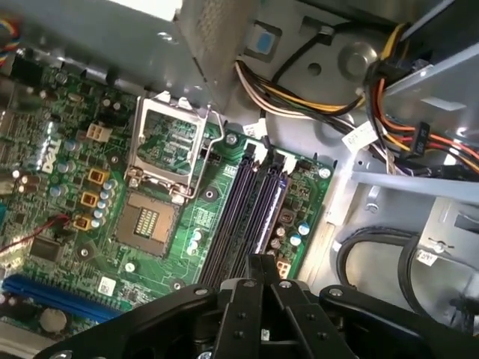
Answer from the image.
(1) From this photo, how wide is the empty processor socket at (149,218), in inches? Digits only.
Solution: 1.6
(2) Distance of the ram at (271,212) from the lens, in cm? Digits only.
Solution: 19.6
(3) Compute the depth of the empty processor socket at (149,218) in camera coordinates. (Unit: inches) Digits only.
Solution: 8.6
